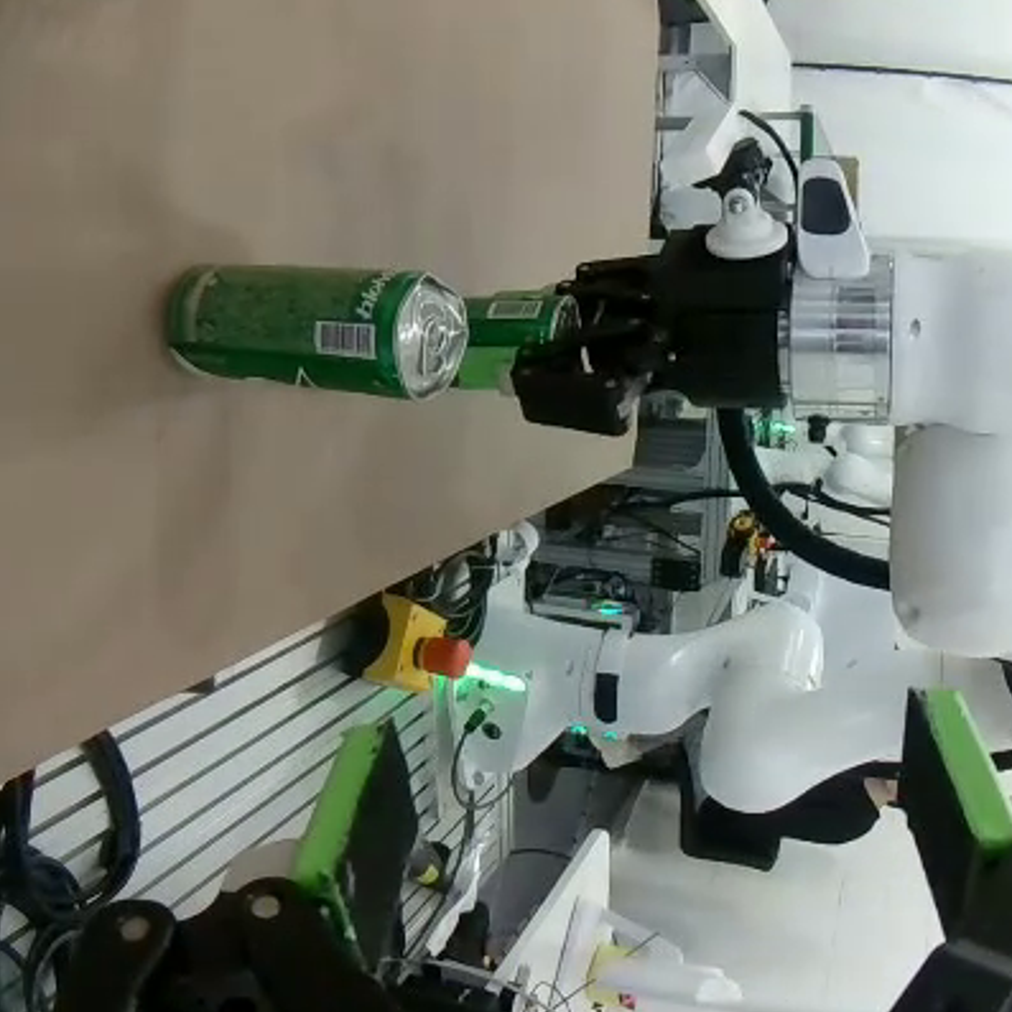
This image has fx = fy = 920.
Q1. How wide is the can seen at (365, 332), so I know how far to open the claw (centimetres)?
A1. 4.9 centimetres.

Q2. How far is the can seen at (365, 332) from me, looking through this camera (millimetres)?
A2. 346 millimetres.

